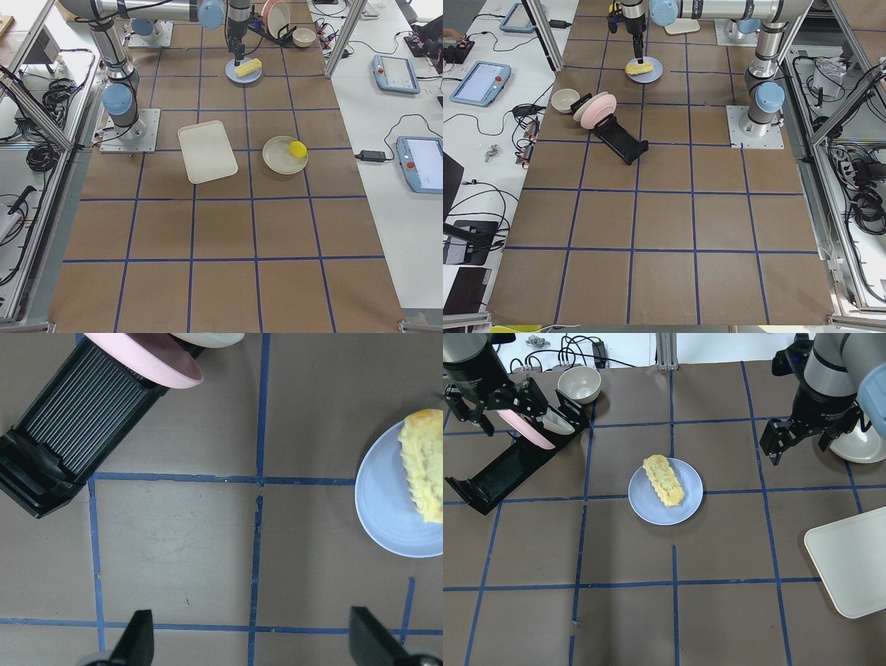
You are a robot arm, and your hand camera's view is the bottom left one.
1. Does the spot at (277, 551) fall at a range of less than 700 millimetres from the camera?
Yep.
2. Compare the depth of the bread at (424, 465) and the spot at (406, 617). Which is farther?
The spot at (406, 617).
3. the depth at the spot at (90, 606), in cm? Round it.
50 centimetres.
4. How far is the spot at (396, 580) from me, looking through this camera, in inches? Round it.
19 inches.
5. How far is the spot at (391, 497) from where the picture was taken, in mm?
453 millimetres.
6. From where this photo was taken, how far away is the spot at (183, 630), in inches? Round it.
20 inches.
